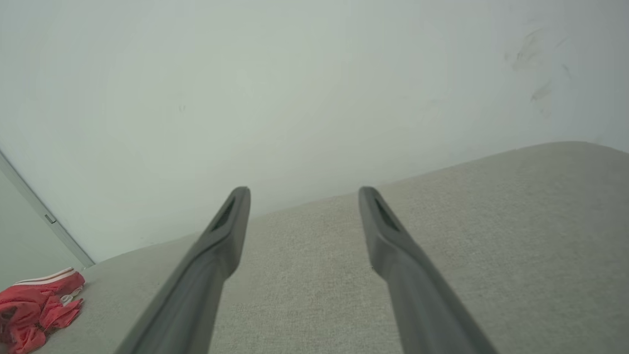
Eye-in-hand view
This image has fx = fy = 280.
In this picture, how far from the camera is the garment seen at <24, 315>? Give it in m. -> Looking through the camera, the garment seen at <24, 315> is about 0.374 m away.
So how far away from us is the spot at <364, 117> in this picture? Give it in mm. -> The spot at <364, 117> has a depth from the camera of 614 mm.
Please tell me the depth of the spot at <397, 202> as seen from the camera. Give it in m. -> The spot at <397, 202> sits 0.416 m from the camera.
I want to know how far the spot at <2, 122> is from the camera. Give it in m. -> Seen from the camera, the spot at <2, 122> lies at a depth of 0.707 m.
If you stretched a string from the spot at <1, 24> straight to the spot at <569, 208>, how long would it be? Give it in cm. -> The 3D distance between the spot at <1, 24> and the spot at <569, 208> comes to 118.1 cm.
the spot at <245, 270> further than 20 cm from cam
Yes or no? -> yes
